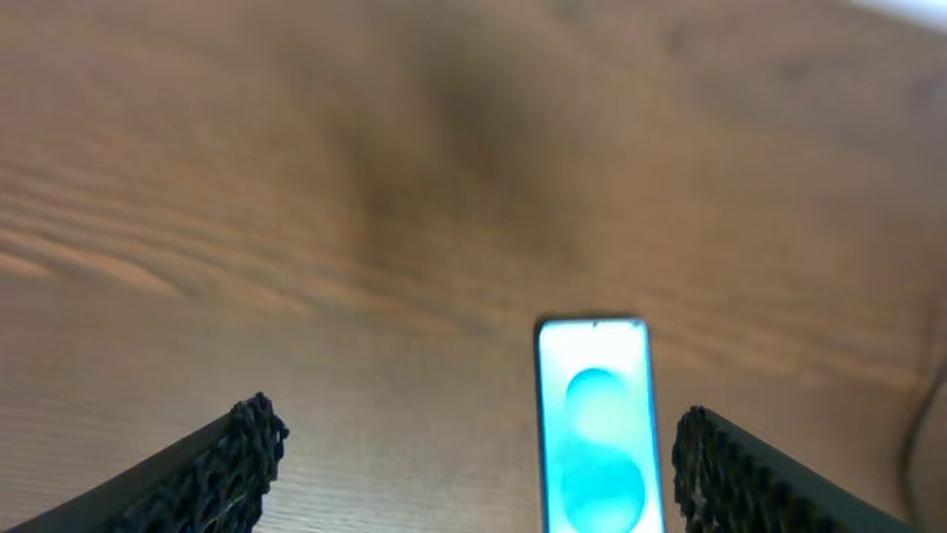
Which side would I find the phone near 600,471 on relative to my fingers, left or right?
[1] left
[2] right
[2] right
What forward distance along the gripper's axis separates the fingertips from the phone near 600,471?
[1] 13.3 centimetres
[2] 19.3 centimetres
[1] 13.3 centimetres
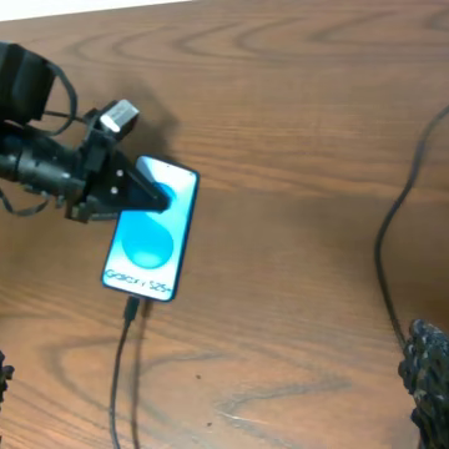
Which side would I find the phone near 151,232 on relative to my fingers, left or right?
[1] left
[2] right
[1] left
What forward distance along the gripper's axis separates the fingertips from the phone near 151,232?
[1] 20.4 centimetres
[2] 50.9 centimetres
[3] 32.2 centimetres
[3] 32.2 centimetres
